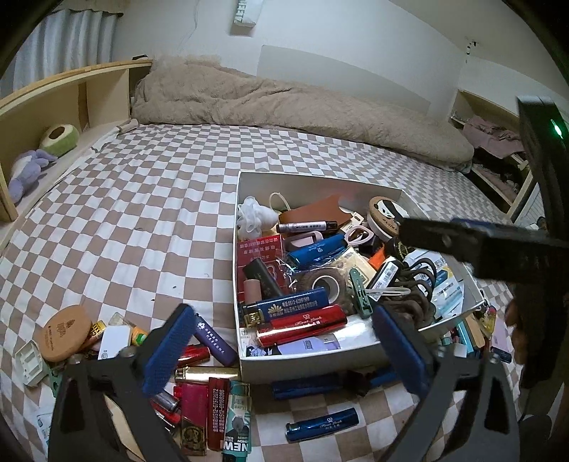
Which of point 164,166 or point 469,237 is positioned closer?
point 469,237

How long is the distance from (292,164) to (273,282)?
46.5 cm

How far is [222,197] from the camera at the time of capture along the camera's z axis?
43.5 cm

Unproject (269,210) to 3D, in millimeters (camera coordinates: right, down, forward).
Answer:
(-17, -44, 286)

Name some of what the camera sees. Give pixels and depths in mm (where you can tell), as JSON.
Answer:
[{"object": "blue lighter", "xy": [321, 424], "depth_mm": 164}, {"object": "cork disc", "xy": [65, 332]}, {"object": "wooden shelf", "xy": [72, 92]}, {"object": "folded beige blanket", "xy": [285, 102], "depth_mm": 815}, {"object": "white box", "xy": [312, 359], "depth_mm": 140}]

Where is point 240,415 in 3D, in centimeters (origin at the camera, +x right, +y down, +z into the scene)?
(-3.9, 16.0, 15.4)

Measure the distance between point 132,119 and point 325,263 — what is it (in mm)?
946

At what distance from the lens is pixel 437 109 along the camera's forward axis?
3.461ft

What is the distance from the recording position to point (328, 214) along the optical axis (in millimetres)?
298

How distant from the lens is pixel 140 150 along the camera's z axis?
51.3 centimetres

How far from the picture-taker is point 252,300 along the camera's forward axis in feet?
0.63

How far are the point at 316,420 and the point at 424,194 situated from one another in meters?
0.77

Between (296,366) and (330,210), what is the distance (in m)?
0.22

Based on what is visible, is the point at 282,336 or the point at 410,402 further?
the point at 410,402

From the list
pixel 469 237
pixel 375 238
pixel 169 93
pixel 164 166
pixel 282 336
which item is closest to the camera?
pixel 469 237

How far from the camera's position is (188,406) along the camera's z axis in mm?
148

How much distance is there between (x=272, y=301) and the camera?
0.19 meters

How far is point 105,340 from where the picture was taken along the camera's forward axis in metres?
0.16
